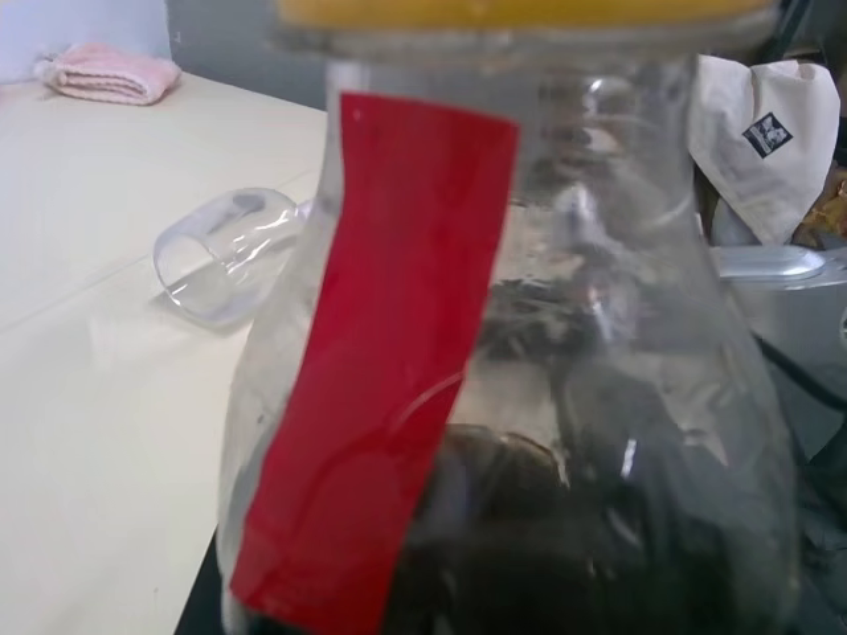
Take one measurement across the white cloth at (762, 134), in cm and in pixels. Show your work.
Physical span: about 27.1 cm
Opposite edges: (753, 230), (770, 65)
Span in the image = sqrt((770 - 753)^2 + (230 - 65)^2) = 166 px
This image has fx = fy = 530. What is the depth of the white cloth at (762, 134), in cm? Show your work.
Depth = focal length * physical span / span in the image = 530 * 27.1 / 166 = 86.5 cm
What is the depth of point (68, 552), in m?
0.19
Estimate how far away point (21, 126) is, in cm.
50.0
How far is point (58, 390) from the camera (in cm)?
24.9
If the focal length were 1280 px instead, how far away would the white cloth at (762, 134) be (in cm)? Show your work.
Depth = focal length * physical span / span in the image = 1280 * 27.1 / 166 = 209.0 cm
